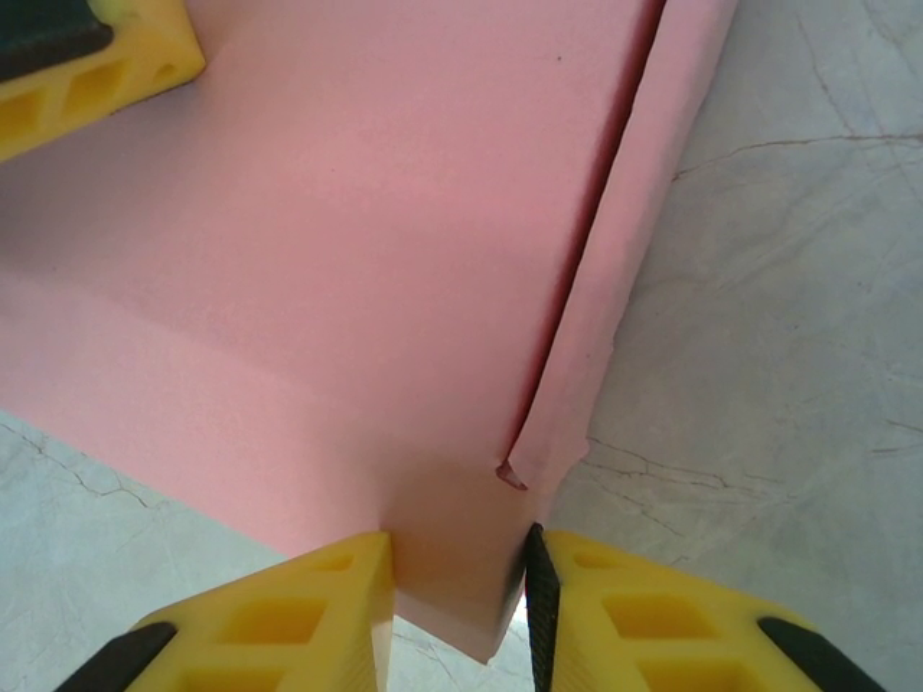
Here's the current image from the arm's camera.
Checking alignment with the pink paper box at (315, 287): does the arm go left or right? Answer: Should be left.
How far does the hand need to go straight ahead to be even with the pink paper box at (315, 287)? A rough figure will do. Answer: Approx. 2 cm.
